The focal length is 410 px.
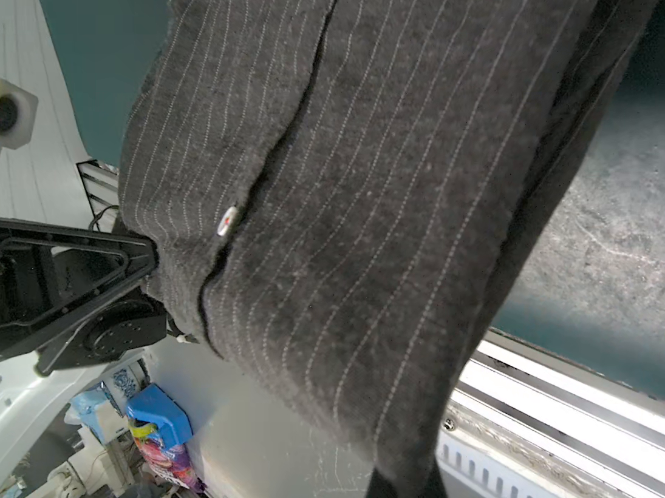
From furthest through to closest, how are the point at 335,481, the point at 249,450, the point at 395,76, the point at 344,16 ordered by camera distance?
the point at 249,450 → the point at 335,481 → the point at 344,16 → the point at 395,76

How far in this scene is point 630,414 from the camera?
0.197m

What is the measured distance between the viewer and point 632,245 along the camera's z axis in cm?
16.8

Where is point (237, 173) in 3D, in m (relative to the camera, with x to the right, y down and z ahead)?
(-0.040, -0.031, 0.185)

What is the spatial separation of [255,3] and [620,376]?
0.258 metres

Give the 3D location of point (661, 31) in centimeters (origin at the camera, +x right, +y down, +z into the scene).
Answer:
(12.4, -7.7, 13.5)

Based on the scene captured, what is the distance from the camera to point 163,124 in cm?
23.9

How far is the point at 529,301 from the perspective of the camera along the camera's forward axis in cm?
21.6

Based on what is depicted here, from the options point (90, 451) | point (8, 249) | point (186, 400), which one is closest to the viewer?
point (8, 249)

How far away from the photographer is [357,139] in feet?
0.468

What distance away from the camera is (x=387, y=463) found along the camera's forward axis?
0.084m

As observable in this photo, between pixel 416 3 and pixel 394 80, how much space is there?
0.093 ft

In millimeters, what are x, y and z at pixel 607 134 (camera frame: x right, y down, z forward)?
(120, -47, 160)

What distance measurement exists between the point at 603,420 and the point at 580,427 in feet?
0.051

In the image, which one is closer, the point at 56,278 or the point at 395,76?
the point at 395,76

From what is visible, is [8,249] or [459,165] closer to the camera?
[459,165]

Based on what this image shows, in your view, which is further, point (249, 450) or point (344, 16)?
point (249, 450)

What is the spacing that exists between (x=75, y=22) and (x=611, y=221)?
561mm

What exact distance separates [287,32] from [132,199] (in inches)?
4.81

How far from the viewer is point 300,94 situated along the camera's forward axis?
0.173 meters

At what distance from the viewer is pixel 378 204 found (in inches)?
4.90

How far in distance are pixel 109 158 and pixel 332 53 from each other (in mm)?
486

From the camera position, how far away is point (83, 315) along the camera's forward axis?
231 millimetres
